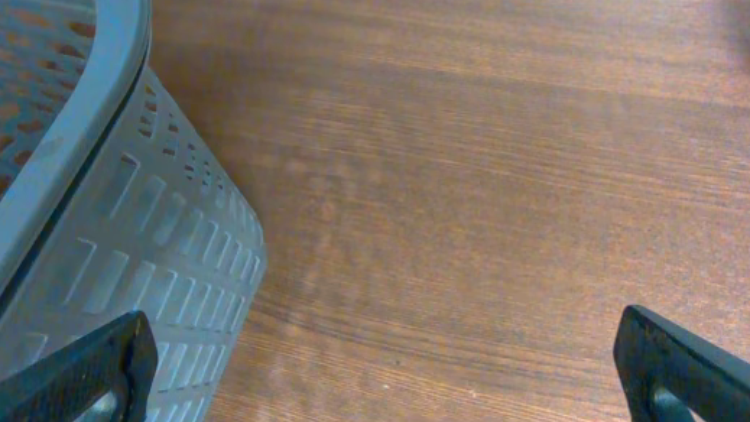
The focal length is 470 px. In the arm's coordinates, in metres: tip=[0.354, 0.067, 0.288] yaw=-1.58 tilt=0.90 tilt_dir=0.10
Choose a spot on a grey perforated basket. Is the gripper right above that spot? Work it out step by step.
Grey perforated basket: pixel (93, 224)
Going straight down, the gripper lands at: (437, 376)
Gap right in the image ≈ -0.118 m
Gap up in the image ≈ 0.045 m
Image right, in the arm's axes = (cos(yaw), sin(yaw)) = (cos(-1.58), sin(-1.58)) = (-0.009, -1.000)
Image up, in the arm's axes = (-sin(yaw), cos(yaw)) = (1.000, -0.009)
Move = gap right × image right + gap up × image up = -0.118 × (-0.009, -1.000) + 0.045 × (1.000, -0.009) = (0.046, 0.118) m
Goal = tip + move = (0.354, 0.067) + (0.046, 0.118) = (0.400, 0.185) m
Length of the move = √(0.046² + 0.118²) = 0.127 m
Lined up (within 0.02 m)? 0.127 ≥ 0.02, so no
